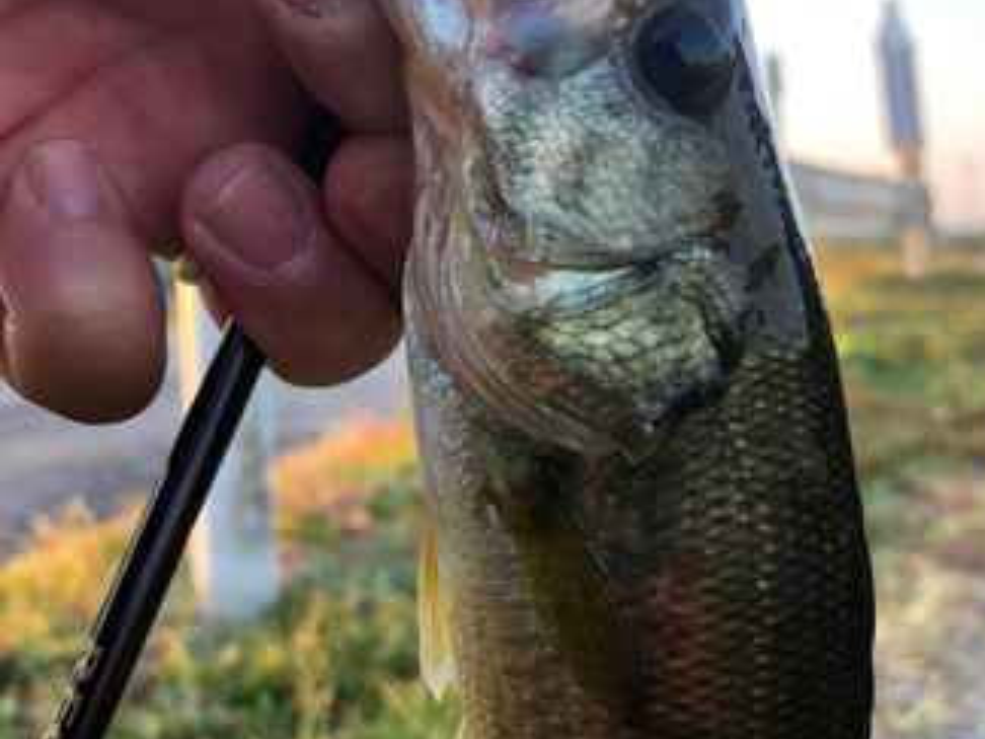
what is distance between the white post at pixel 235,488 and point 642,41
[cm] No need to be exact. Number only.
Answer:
187
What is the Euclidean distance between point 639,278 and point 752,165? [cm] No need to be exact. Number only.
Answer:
10
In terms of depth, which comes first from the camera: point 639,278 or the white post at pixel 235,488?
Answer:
point 639,278
